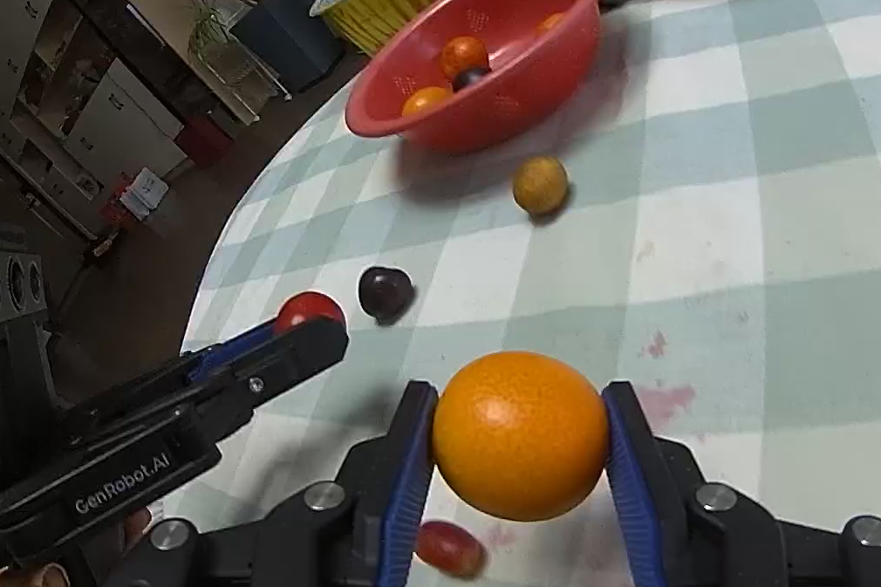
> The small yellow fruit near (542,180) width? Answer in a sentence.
The small yellow fruit near (542,180) has a width of 2.5 cm.
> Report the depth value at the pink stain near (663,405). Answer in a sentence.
The range from the camera to the pink stain near (663,405) is 16.9 cm.
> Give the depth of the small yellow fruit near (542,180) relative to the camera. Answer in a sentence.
From the look of it, the small yellow fruit near (542,180) is 24.3 cm from the camera.
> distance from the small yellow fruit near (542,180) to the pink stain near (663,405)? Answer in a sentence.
As the crow flies, the small yellow fruit near (542,180) to the pink stain near (663,405) is 11.8 cm.
